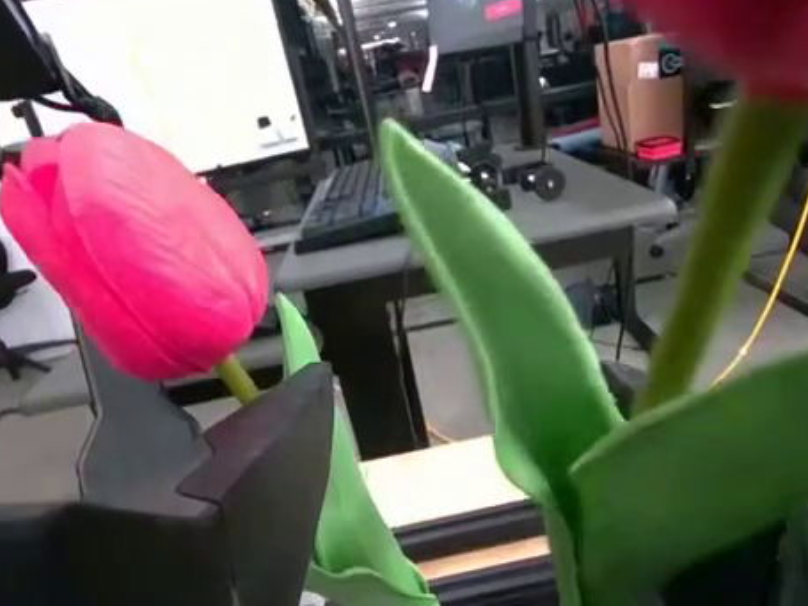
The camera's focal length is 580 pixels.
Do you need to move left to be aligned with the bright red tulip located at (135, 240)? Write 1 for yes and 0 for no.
1
